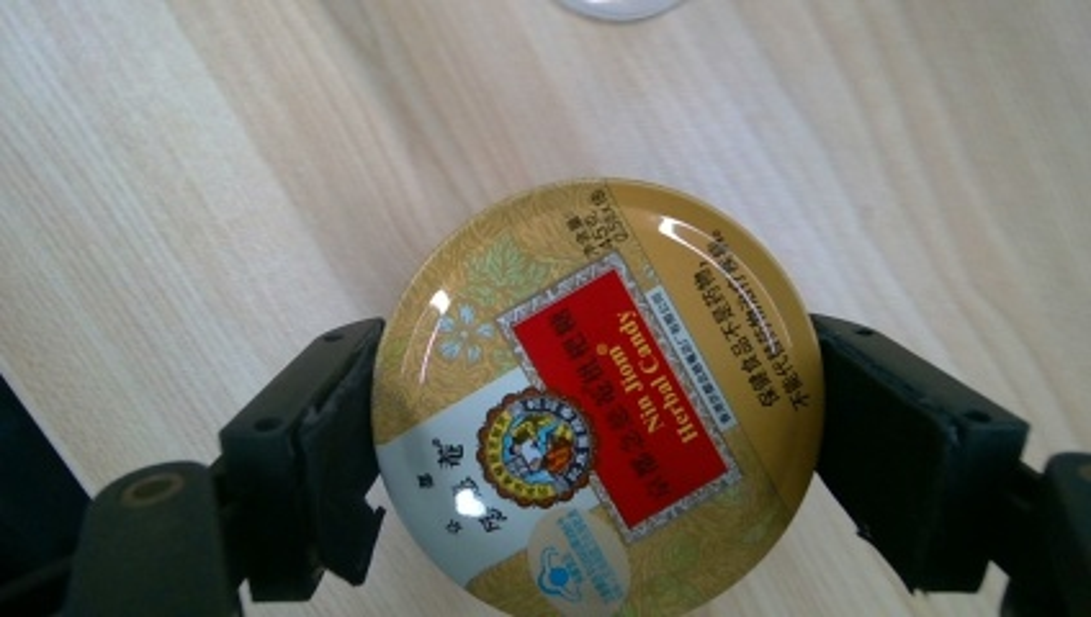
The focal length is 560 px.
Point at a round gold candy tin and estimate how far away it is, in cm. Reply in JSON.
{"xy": [600, 366], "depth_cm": 8.0}
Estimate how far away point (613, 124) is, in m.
0.15
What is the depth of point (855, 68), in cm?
16.2
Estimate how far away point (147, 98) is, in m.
0.14
